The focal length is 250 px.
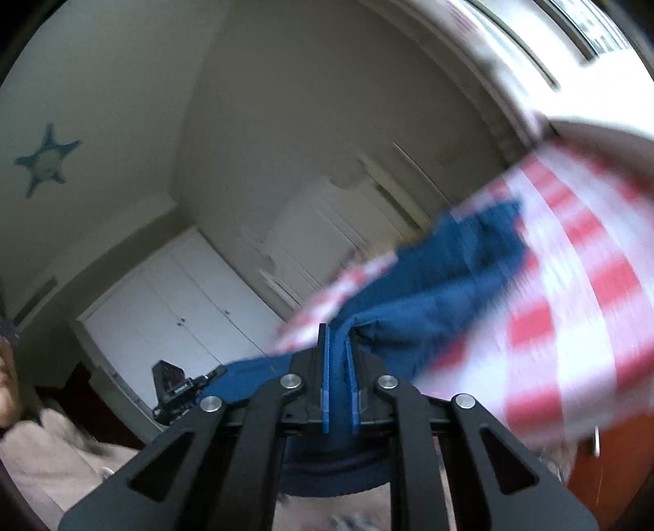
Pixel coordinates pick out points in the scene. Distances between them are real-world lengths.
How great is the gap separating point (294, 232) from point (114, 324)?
1939mm

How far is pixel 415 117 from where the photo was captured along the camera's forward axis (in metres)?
1.070

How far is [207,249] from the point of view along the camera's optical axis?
2.560 m

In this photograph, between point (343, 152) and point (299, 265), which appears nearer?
point (343, 152)

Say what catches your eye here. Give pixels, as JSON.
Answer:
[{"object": "blue garment", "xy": [441, 286]}, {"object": "checked cover", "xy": [592, 286]}, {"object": "cloth", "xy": [255, 378]}]

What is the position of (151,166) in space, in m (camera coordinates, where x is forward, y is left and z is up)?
(2.014, 1.840, 1.092)

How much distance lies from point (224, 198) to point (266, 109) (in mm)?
981

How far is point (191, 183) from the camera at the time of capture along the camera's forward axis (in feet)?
7.657

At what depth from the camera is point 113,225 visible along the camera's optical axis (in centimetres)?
201.7

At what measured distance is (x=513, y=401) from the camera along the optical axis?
5.60 inches

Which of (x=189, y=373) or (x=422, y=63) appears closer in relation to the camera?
(x=422, y=63)

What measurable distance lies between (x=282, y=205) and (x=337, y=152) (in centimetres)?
61.6

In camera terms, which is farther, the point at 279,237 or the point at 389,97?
the point at 279,237

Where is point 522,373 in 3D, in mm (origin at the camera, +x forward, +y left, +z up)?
(153, -169, -90)

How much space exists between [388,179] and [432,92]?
1.865ft

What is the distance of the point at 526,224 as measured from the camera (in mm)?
307

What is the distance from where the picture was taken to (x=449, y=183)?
1.173 metres

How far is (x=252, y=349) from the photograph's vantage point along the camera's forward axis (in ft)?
7.708
